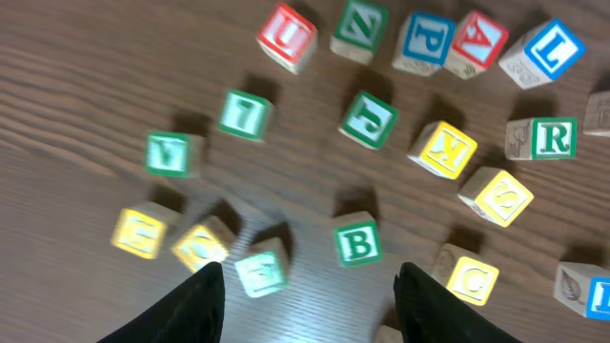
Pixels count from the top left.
Which way, left or right, should the green-edged cube at x=372, y=117 be dragged across the image to reach the yellow-framed cube at x=202, y=247? Left.
Taking the yellow cube at x=443, y=149 as reference, does the yellow-framed cube at x=202, y=247 lie to the right or left of it in the picture? Left.
Image-space vertical direction needed to move the yellow-framed cube at x=202, y=247 onto the green-edged cube at x=372, y=117: up or down? Up.
Answer down or up: on screen, which way is the yellow cube at x=443, y=149 from the yellow-framed cube at x=202, y=247? Up.
